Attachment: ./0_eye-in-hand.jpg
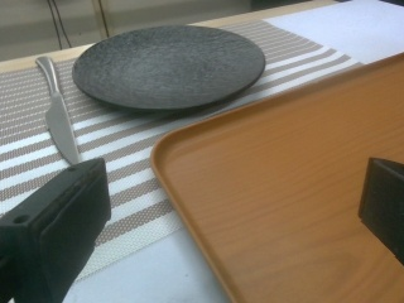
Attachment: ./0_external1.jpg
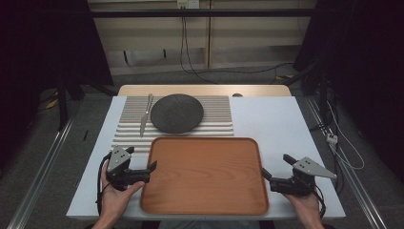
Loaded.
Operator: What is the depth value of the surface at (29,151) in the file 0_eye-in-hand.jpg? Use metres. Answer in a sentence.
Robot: I'd estimate 0.227 metres.
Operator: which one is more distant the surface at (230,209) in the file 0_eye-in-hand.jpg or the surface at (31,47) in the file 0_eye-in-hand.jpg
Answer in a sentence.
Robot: The surface at (31,47) in the file 0_eye-in-hand.jpg is the farther one.
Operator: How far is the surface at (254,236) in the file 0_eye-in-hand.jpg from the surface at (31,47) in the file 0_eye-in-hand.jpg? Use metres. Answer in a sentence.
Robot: That's roughly 1.325 metres.
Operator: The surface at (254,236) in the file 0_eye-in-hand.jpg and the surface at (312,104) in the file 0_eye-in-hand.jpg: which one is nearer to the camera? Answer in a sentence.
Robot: The surface at (254,236) in the file 0_eye-in-hand.jpg is closest.
